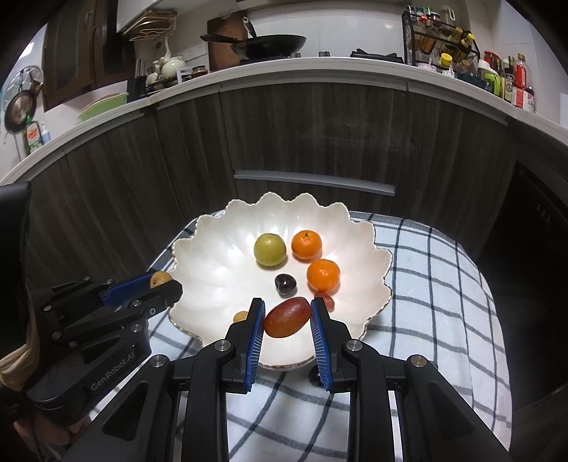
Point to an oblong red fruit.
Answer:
[286,316]

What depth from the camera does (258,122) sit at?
635 millimetres

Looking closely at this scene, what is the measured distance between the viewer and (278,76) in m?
0.511

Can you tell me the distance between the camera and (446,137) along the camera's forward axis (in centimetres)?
45.4

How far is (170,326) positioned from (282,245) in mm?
198

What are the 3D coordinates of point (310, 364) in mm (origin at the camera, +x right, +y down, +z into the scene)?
(26, 134, 220)

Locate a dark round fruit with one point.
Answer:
[315,375]

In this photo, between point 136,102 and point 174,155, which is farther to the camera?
point 174,155

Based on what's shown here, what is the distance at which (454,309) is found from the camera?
0.777ft

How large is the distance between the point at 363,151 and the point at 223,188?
1.846ft

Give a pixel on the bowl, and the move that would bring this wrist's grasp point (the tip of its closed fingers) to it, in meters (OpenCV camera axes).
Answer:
(209, 248), offset (-0.121, -0.030, 0.195)

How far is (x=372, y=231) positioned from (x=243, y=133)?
1.959 ft

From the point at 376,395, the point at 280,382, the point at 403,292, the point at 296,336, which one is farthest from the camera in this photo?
the point at 403,292

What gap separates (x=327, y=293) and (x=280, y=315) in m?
0.178

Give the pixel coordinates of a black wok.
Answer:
[273,44]

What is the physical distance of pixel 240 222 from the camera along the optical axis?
0.360 metres

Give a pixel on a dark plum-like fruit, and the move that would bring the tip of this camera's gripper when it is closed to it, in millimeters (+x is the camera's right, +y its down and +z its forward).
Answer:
(285, 284), offset (-3, 13, 147)

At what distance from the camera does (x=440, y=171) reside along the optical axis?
0.526 meters

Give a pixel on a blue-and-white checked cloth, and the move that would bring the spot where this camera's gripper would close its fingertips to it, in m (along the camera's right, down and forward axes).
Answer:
(436,284), offset (0.228, 0.023, 0.146)

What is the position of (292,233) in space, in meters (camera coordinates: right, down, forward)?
(0.009, -0.019, 0.371)

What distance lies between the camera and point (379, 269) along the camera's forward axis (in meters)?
0.252

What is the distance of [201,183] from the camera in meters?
0.884

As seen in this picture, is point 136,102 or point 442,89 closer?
point 442,89
